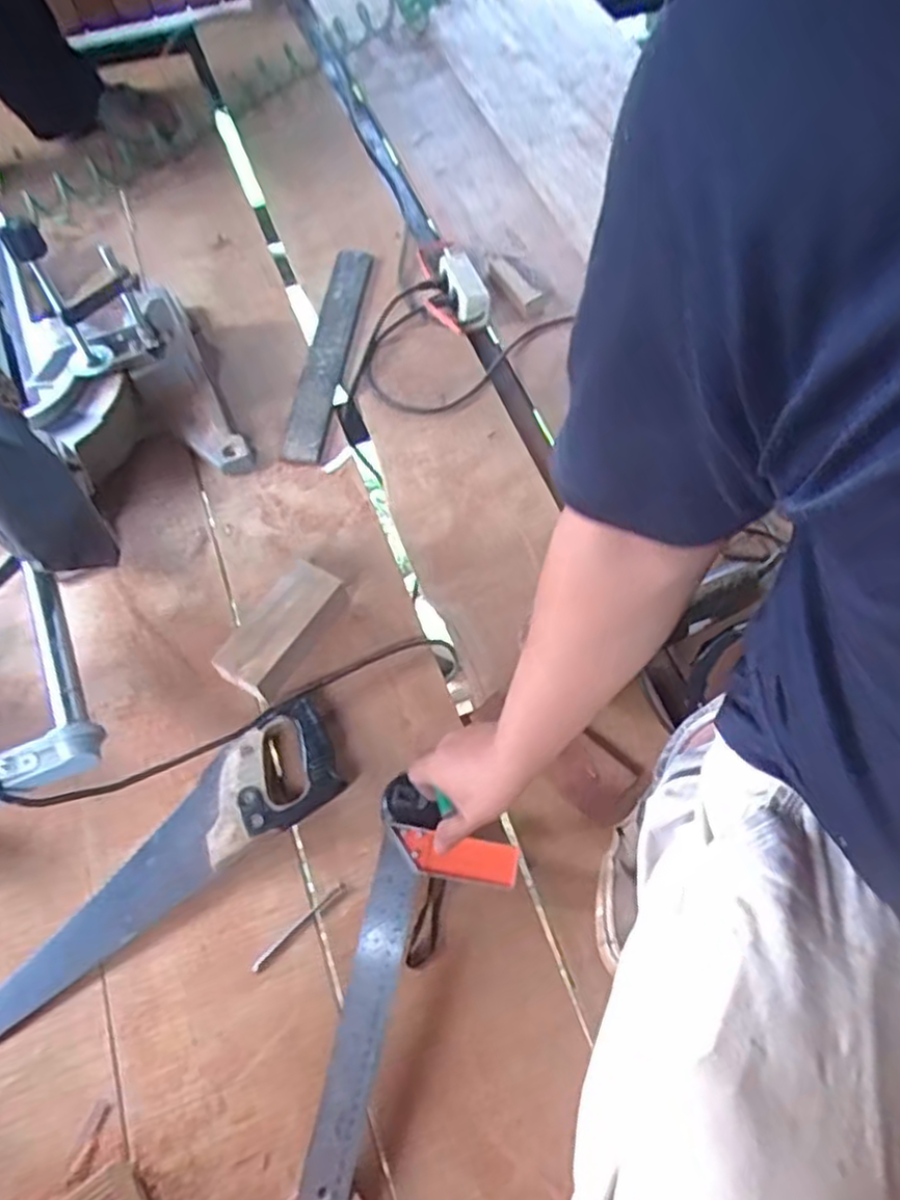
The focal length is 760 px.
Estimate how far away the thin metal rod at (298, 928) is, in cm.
69.7
